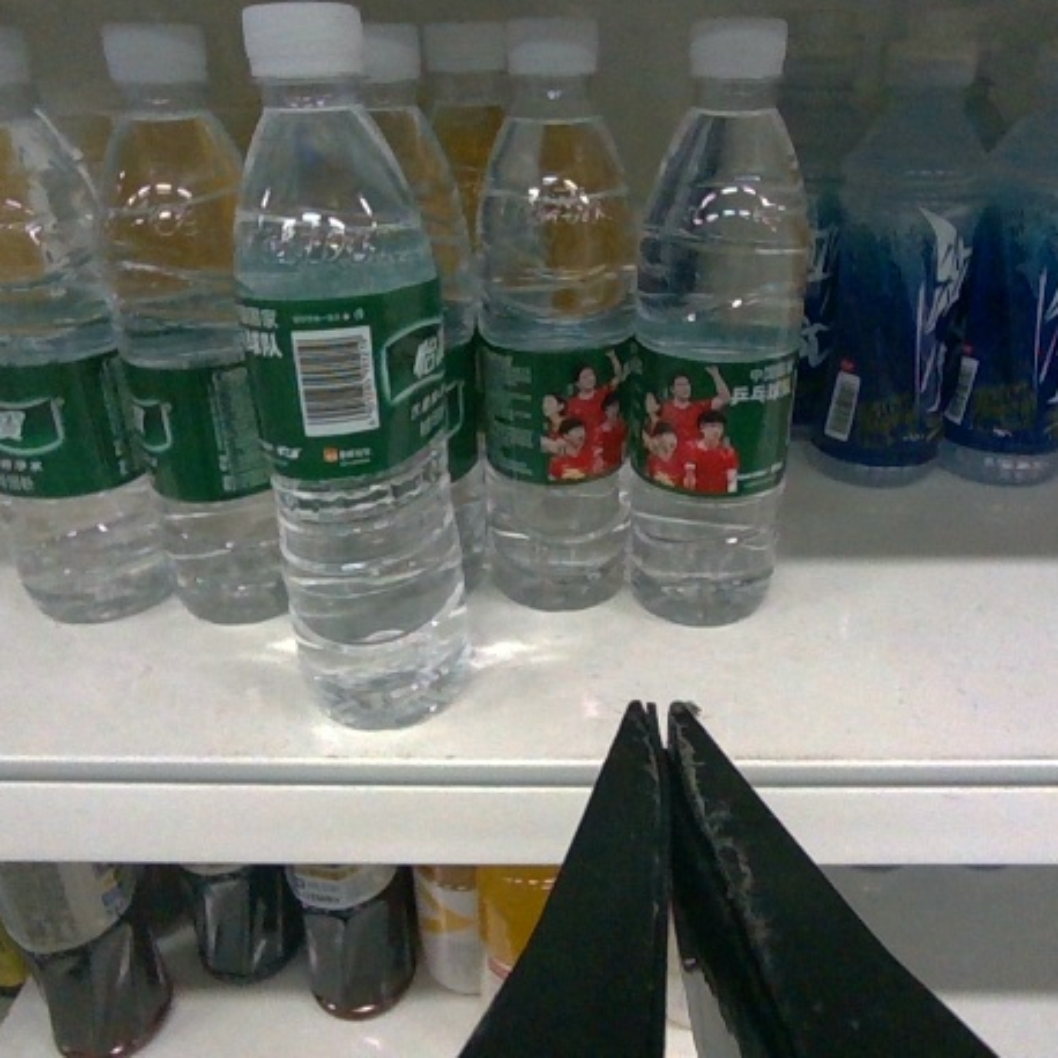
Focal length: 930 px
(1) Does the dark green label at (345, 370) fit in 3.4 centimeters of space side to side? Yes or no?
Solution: No
